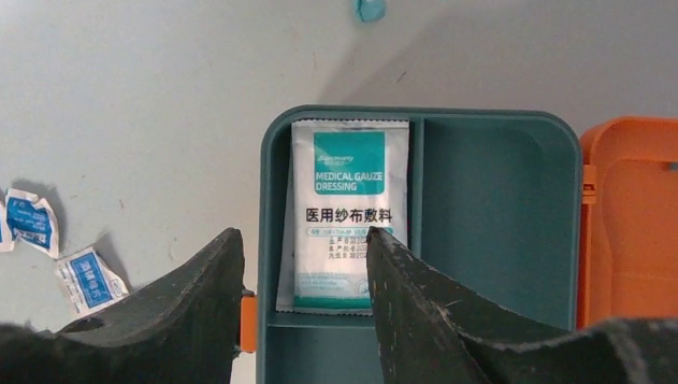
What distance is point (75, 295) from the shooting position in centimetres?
34.2

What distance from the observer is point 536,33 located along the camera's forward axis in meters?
0.363

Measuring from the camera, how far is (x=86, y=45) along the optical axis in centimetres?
33.7

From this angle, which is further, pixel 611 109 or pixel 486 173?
pixel 611 109

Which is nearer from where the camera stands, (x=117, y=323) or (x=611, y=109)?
(x=117, y=323)

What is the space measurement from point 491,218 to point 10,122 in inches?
13.80

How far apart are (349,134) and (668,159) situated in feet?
0.616

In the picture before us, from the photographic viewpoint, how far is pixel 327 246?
0.239m

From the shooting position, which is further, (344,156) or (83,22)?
(83,22)

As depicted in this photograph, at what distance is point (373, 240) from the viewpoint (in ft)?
0.454

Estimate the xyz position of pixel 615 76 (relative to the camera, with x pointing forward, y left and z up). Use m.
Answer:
(0.368, -0.212, 0.089)

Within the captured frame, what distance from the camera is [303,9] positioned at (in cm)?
34.8

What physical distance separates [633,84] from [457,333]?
15.03 inches

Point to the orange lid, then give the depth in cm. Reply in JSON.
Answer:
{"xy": [668, 217], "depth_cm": 30.0}

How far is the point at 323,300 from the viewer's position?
0.241 meters

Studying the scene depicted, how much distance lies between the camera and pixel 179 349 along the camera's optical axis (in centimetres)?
7.5

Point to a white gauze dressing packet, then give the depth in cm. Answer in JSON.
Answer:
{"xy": [348, 203], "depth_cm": 23.7}

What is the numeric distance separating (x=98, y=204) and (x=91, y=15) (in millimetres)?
145

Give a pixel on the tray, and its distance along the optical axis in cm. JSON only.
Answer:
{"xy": [496, 201], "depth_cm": 25.3}

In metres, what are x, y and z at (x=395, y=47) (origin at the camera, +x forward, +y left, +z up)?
(0.355, -0.043, 0.110)
